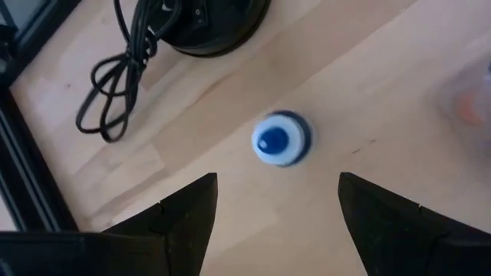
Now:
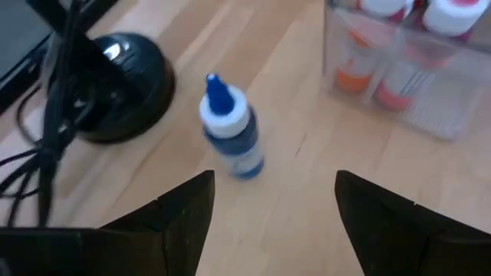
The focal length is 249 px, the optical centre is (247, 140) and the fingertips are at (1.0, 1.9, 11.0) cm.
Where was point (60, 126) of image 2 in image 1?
[144, 37]
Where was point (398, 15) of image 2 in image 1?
out of view
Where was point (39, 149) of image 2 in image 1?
[127, 57]
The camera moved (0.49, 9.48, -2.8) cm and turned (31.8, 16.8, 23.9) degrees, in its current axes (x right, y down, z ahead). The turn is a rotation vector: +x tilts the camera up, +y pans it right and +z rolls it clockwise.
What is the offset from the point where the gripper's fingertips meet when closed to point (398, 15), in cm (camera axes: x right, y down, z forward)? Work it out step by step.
Same point in image 1: out of view, so can't triangulate
Estimated depth: about 16.5 cm
Right of the camera = (x - centre x) * depth / focal length = (398 - 247) * 16.5 / 249 = 10.0 cm
Down from the camera = (y - centre y) * depth / focal length = (15 - 140) * 16.5 / 249 = -8.3 cm
From the fingertips = (right, down, depth) - fingertips = (10.0, -8.3, 16.5) - (1.0, 1.9, 11.0) = (9.0, -10.2, 5.5) cm
Would the fingertips close on that exact spot? no
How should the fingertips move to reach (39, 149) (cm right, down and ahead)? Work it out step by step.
Same point in image 1: (127, 57)
Lens distortion: small
With the camera's turn undone = (127, 57) rotated by (-31.8, -16.8, -23.9) degrees = (14, 284)
Shift in y = 284 - 149 = 135 px
Pixels from centre = 284 - 140 = 144 px
Depth = (focal length * move down - pixels from centre * move ahead) / shift = (249 * 9.48 - 144 * (-2.8)) / 135 = (2360.52 - (-403.2)) / 135 = 2763.72 / 135 = 20.5 cm
Right of the camera: about -17.4 cm
Down from the camera: about 0.7 cm
From the fingertips = (right, down, depth) - fingertips = (-17.4, 0.7, 20.5) - (1.0, 1.9, 11.0) = (-18.4, -1.2, 9.5) cm
Would the fingertips close on that exact spot? no
